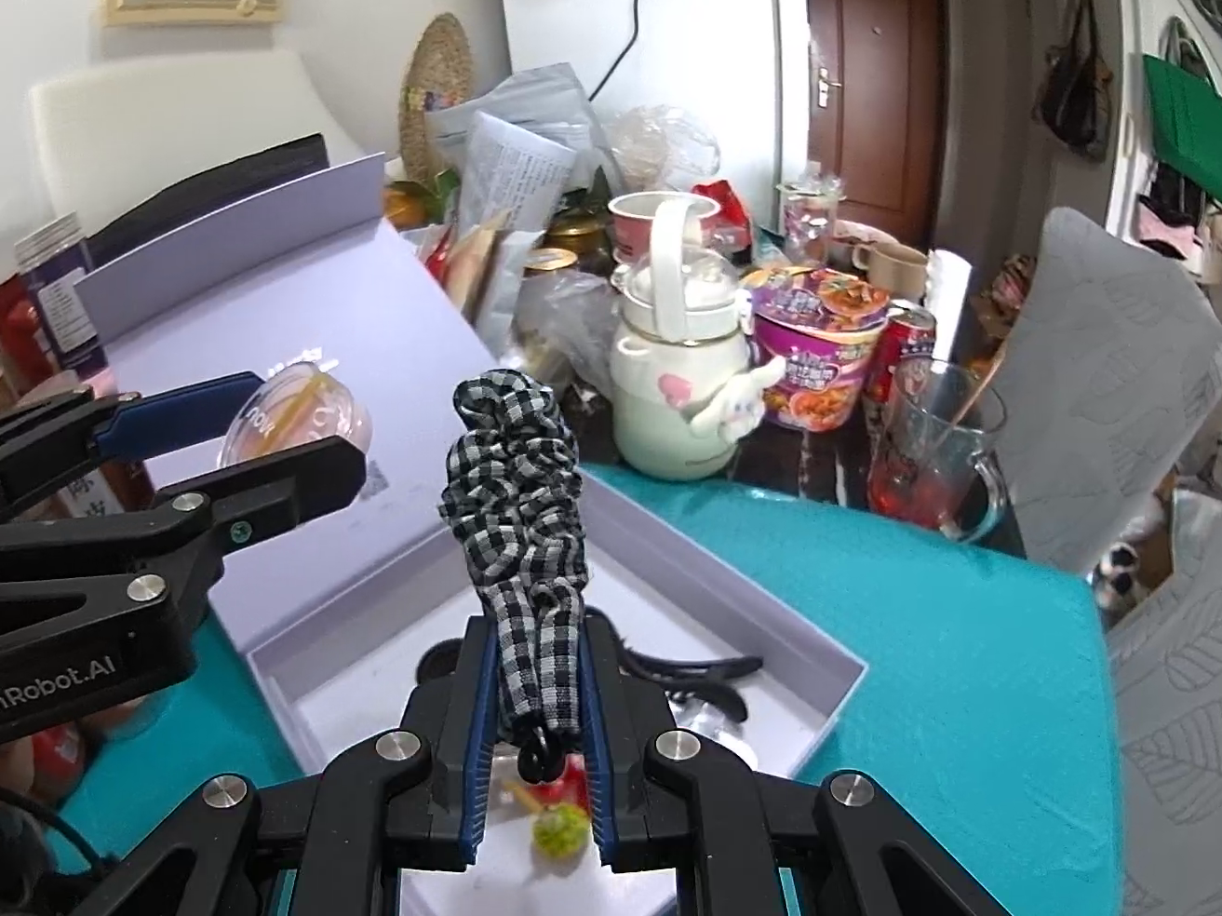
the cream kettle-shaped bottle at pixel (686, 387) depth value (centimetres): 35
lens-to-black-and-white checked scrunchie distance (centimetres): 13
